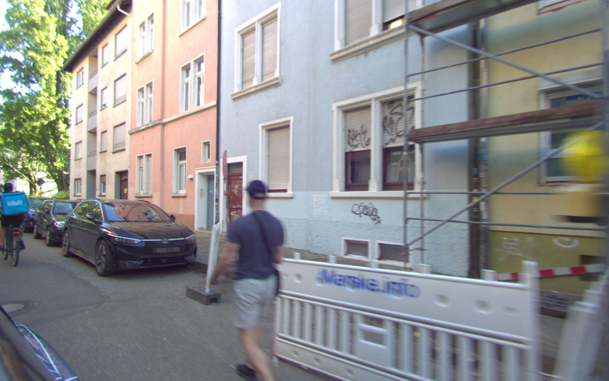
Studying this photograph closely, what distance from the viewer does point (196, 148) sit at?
41.6 feet

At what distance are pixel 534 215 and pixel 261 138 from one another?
715 centimetres

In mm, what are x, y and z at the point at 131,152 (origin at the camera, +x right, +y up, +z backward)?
(-9180, 1926, -16980)

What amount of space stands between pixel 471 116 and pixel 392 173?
2.09m

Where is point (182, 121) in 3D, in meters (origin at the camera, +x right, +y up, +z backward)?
(-5.07, 2.80, -13.41)

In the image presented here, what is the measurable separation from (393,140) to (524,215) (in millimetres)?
2774

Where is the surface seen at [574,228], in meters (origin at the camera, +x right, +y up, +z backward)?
(4.07, -0.56, -4.92)

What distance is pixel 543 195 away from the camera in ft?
17.0

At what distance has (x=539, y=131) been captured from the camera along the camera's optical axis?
5.23 metres

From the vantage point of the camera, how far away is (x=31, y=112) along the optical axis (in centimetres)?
3343

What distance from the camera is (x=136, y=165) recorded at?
54.2ft

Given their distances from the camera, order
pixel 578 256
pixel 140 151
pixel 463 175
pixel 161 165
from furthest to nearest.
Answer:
pixel 140 151
pixel 161 165
pixel 463 175
pixel 578 256

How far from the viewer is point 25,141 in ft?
111

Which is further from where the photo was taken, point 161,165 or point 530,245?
point 161,165

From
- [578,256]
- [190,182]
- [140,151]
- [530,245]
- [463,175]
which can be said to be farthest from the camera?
[140,151]

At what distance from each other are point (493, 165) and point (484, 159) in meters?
0.16

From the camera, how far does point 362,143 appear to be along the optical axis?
7.50m

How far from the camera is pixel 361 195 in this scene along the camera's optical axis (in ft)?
23.8

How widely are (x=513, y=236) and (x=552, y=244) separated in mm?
535

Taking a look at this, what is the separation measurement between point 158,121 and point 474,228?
13454 millimetres

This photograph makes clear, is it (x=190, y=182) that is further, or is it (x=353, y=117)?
(x=190, y=182)

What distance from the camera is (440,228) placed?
20.0 ft

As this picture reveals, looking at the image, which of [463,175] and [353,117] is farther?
[353,117]
